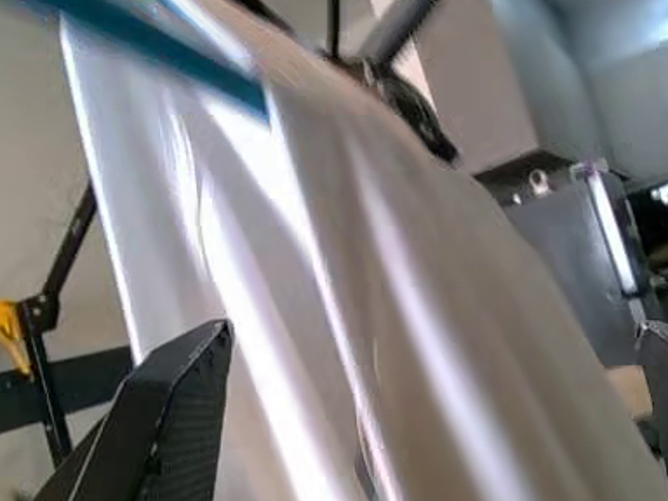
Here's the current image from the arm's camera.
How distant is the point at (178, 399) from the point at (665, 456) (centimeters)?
Around 6.5 cm.
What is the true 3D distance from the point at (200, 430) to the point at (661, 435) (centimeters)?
roughly 6.1 cm
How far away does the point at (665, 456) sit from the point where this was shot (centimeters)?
It's about 9.2 cm away.
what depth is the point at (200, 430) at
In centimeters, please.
8.8 cm or so.
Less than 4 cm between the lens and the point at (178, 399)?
Nope.
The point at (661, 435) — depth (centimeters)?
9.2 cm, roughly.
